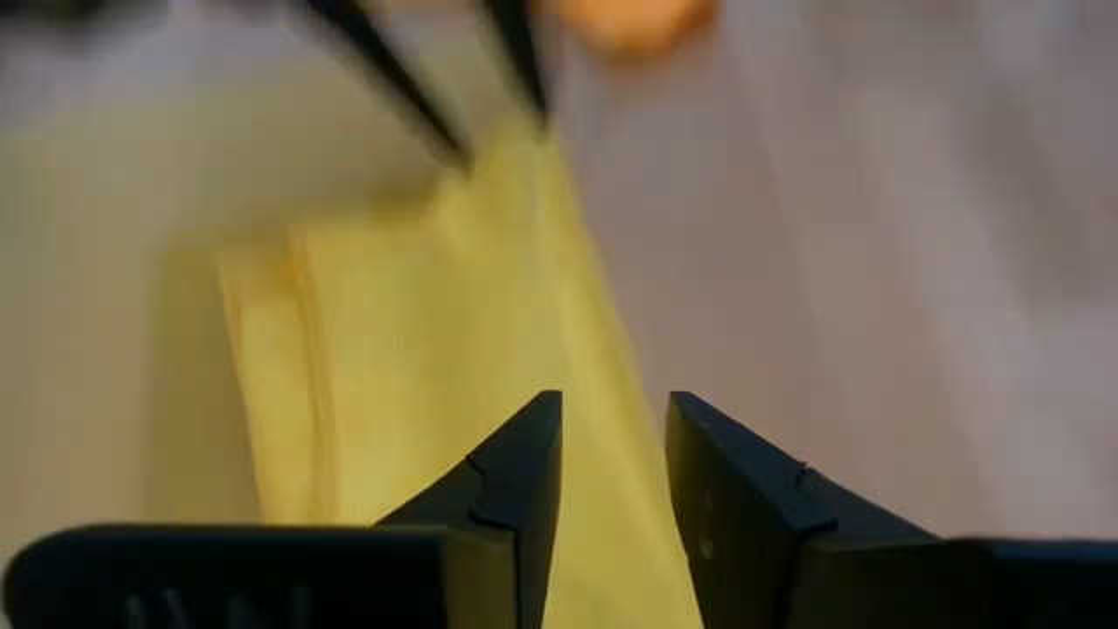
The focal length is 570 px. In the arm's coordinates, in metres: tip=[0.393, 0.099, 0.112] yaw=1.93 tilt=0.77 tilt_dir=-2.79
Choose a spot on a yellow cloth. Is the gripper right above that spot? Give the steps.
Yellow cloth: pixel (425, 311)
Going straight down, the gripper lands at: (589, 492)
Error right in the picture ≈ -0.068 m
Error up in the picture ≈ 0.073 m
Picture right, in the arm's axes = (cos(yaw), sin(yaw)) = (cos(1.93), sin(1.93)) = (-0.352, 0.936)
Picture up, in the arm's axes = (-sin(yaw), cos(yaw)) = (-0.936, -0.352)
Move = error right × picture right + error up × picture up = -0.068 × (-0.352, 0.936) + 0.073 × (-0.936, -0.352) = (-0.044, -0.089) m
New position = tip + move = (0.393, 0.099) + (-0.044, -0.089) = (0.349, 0.010) m
Distance to move = √((-0.044)² + (-0.089)²) = 0.099 m
Lined up (within 0.02 m)? 0.099 ≥ 0.02, so no
